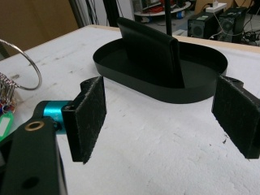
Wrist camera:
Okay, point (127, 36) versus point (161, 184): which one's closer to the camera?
Point (161, 184)
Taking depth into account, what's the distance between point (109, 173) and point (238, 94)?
About 16.9 cm
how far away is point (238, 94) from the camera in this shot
About 8.2 cm
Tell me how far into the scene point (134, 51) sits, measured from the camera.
About 36.8 cm
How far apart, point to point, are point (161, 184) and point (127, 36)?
About 28.4 cm
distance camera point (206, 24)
About 146.5 cm
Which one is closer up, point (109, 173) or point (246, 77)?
Point (109, 173)
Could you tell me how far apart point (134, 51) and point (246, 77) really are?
About 21.6 cm
